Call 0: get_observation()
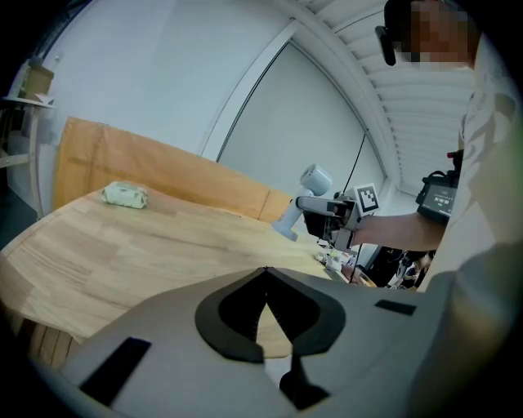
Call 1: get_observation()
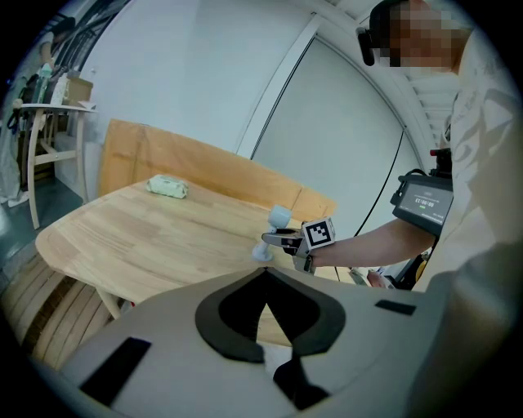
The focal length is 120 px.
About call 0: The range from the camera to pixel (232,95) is 0.62 m.
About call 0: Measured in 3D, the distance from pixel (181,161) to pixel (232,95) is 0.54 m.
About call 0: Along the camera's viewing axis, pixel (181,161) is 0.62 m out.
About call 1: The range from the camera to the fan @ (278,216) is 0.33 m.
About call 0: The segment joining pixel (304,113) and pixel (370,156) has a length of 1.75 m.
